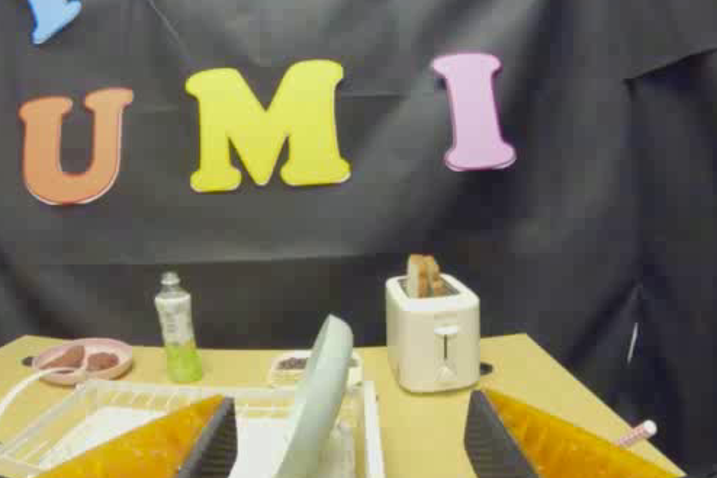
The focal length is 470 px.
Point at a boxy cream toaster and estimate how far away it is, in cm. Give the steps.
Location: (433, 333)
Edge pixels: (388, 335), (478, 332)
Size in the image = sqrt((478 - 388)**2 + (335 - 332)**2) = 90 px
Actual size ~ 13.2 cm
Distance from the camera = focal length * actual size / size in the image = 470 * 13.2 / 90 = 68.9 cm
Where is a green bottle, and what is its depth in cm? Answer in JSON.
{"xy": [176, 329], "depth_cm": 72.1}
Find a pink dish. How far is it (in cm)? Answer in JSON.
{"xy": [83, 359], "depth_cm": 75.7}
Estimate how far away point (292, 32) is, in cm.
98.2
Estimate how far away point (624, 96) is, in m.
0.985
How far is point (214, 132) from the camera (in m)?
0.975
